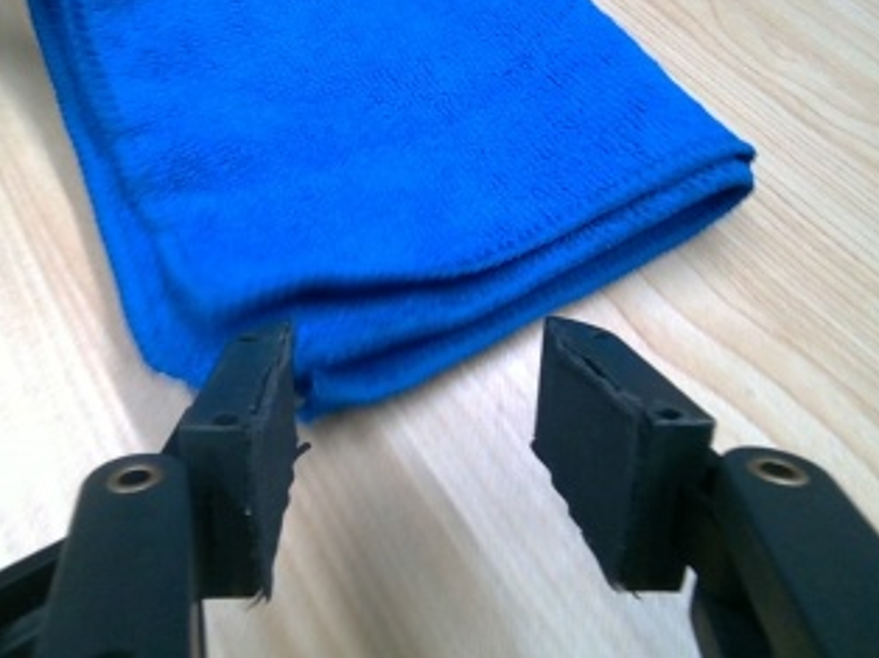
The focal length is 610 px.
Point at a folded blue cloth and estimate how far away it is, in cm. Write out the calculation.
Pixel: (379, 166)
Endpoints: (93, 203), (737, 203)
Span in pixels = 737 - 93 = 644 px
Real span ≈ 17.0 cm
Depth = focal length · real span / span in pixels = 610 · 17.0 / 644 = 16.1 cm
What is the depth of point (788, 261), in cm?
16.6
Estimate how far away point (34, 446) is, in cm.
13.1
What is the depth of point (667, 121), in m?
0.165
